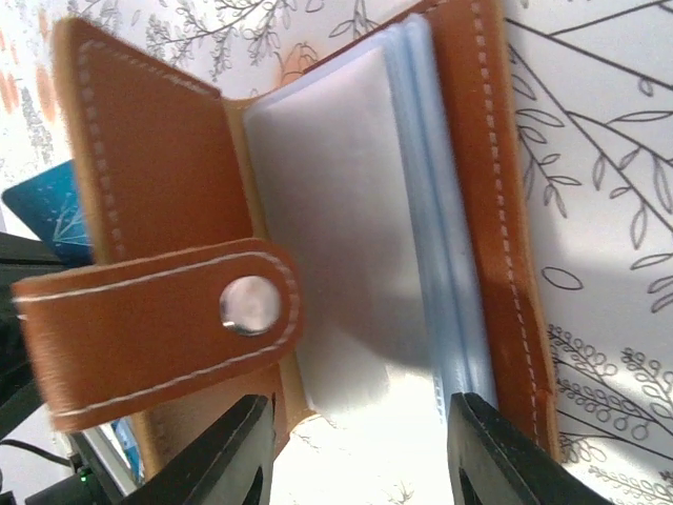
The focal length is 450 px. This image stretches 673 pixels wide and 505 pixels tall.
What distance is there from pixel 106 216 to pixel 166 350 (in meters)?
0.026

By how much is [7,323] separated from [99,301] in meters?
0.114

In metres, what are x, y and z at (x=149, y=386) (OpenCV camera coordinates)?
(-0.029, 0.021, 0.072)

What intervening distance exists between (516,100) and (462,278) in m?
0.036

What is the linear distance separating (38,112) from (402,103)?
368 millimetres

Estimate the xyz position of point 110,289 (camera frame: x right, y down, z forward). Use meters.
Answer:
(-0.035, 0.006, 0.071)

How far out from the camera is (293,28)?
126 millimetres

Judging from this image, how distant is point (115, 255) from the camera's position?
8.1cm

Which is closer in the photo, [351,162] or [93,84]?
[93,84]

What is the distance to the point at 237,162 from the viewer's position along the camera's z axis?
0.122 meters

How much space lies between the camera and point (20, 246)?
137 millimetres

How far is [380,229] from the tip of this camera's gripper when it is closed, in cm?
4.1

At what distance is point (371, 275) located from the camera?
0.111 metres

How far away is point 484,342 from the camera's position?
3.74 inches

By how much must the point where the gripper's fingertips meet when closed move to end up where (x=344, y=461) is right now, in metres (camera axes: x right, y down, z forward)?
(-0.004, 0.037, 0.060)

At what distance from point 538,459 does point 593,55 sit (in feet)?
0.214

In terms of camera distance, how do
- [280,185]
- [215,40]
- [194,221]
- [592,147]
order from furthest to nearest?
[215,40] > [280,185] > [194,221] > [592,147]

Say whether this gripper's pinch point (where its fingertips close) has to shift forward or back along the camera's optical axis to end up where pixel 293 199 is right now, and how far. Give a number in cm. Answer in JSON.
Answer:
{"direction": "forward", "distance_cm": 2.9}

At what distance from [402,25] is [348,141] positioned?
1.06 inches

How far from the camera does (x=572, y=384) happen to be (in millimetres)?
88

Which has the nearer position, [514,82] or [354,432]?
[514,82]

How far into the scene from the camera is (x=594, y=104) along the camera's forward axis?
0.246 feet

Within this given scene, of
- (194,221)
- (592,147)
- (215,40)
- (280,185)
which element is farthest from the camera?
(215,40)

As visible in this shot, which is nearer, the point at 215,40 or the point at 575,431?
the point at 575,431

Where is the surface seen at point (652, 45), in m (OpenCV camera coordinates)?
(0.049, -0.032, 0.067)

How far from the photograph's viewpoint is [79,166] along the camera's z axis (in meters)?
0.077

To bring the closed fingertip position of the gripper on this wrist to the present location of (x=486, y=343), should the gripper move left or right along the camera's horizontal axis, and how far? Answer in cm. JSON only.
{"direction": "right", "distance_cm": 2.6}
